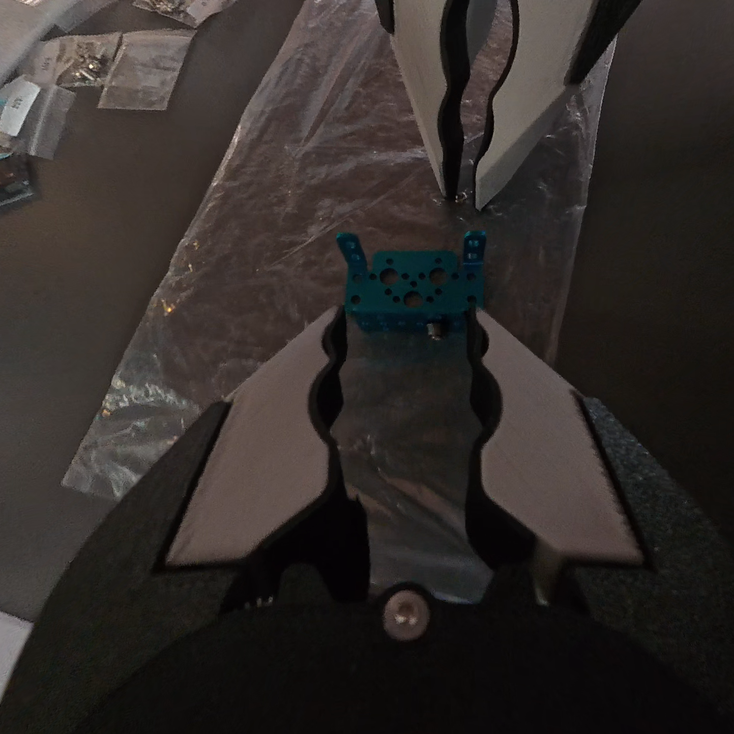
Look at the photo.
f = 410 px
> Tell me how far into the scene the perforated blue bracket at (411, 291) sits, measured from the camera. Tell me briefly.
Along the camera's viewing axis, the perforated blue bracket at (411, 291) is 161mm out.
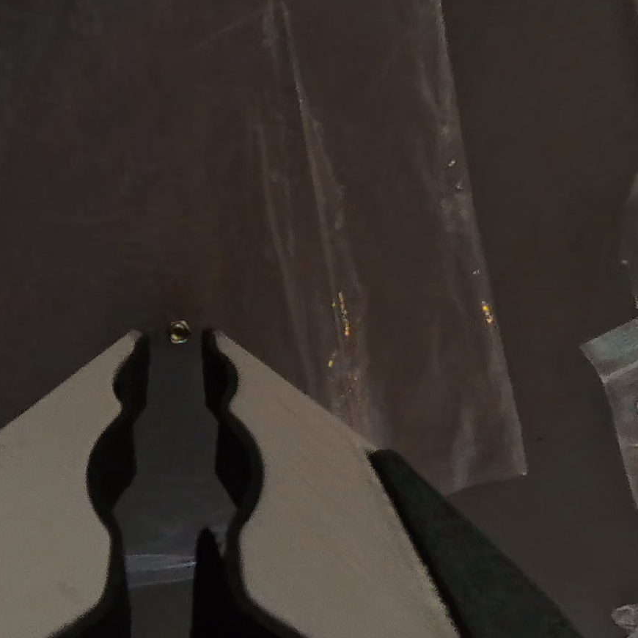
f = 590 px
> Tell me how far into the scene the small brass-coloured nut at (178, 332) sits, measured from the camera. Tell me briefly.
Along the camera's viewing axis, the small brass-coloured nut at (178, 332) is 151mm out.
